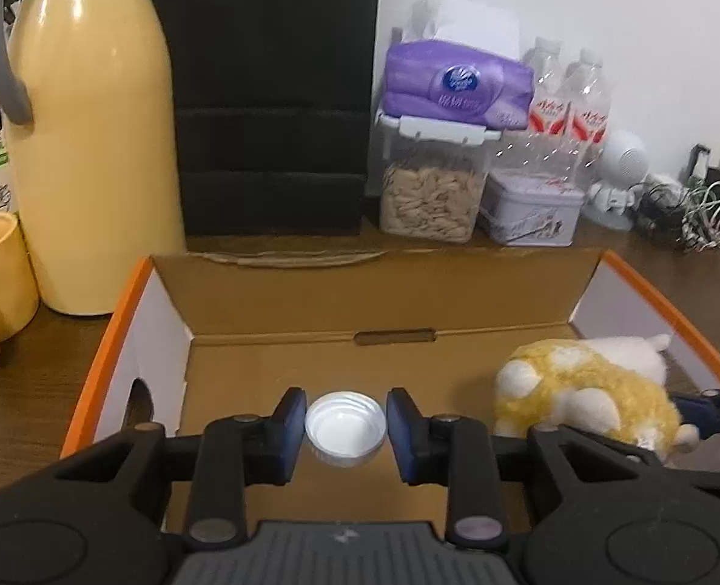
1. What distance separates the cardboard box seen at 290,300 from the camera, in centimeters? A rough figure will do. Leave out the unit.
29
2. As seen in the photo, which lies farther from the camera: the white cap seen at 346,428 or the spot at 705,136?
spot at 705,136
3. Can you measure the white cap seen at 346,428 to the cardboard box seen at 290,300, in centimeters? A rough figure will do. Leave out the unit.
16
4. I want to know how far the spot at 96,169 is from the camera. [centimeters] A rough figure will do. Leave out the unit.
26
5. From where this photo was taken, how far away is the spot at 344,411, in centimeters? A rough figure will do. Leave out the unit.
14
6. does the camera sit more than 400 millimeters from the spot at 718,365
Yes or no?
No.
